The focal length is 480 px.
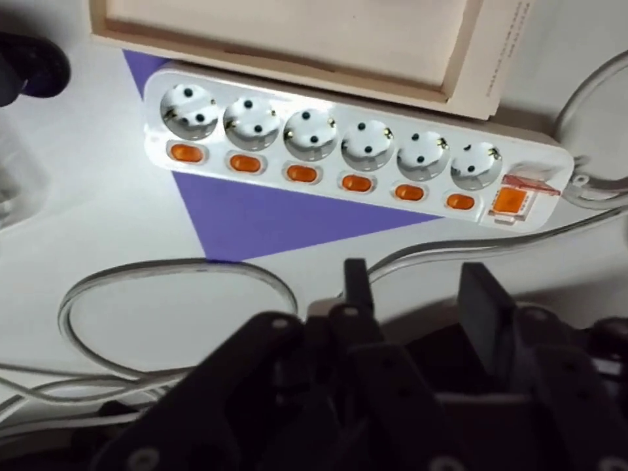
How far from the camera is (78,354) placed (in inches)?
19.54

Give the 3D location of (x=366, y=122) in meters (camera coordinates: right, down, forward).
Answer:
(0.039, -0.084, 0.354)

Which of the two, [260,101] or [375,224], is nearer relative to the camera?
[260,101]

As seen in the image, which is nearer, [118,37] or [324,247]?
[118,37]

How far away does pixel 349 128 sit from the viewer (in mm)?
357

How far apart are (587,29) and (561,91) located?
1.81 inches

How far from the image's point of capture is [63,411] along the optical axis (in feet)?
1.754

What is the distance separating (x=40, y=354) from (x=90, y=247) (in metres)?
0.148

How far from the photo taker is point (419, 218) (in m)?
0.423

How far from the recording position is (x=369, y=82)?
1.147 feet

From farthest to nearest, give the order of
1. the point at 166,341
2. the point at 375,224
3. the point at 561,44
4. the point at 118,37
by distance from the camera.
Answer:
1. the point at 166,341
2. the point at 375,224
3. the point at 561,44
4. the point at 118,37

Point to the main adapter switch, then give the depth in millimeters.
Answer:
[508, 201], 374 millimeters

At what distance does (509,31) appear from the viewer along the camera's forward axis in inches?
12.59

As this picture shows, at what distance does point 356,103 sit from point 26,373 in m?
0.438

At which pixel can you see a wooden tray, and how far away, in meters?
(470, 72), 0.333 meters

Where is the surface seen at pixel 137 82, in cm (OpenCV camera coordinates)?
(-13.0, -11.3, 36.1)

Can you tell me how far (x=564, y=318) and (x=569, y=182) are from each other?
176 millimetres

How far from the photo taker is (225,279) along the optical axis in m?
0.450

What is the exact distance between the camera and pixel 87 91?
14.36 inches
